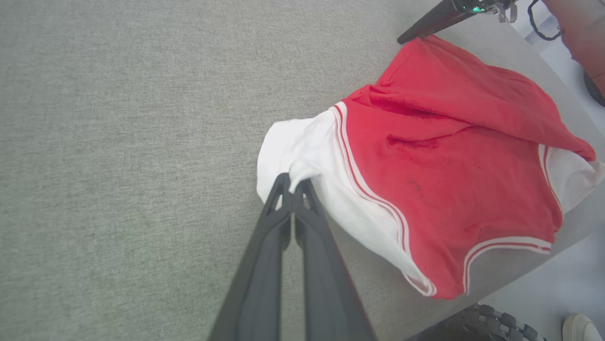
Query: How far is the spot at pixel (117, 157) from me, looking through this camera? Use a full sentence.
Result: The camera sees the spot at pixel (117, 157) at a depth of 16 cm.
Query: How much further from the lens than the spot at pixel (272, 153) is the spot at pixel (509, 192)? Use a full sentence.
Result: Subtracting the depth of the spot at pixel (272, 153) from that of the spot at pixel (509, 192) gives 8 cm.
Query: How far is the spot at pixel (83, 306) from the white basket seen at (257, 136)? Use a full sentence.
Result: I can't spot any white basket.
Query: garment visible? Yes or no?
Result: yes
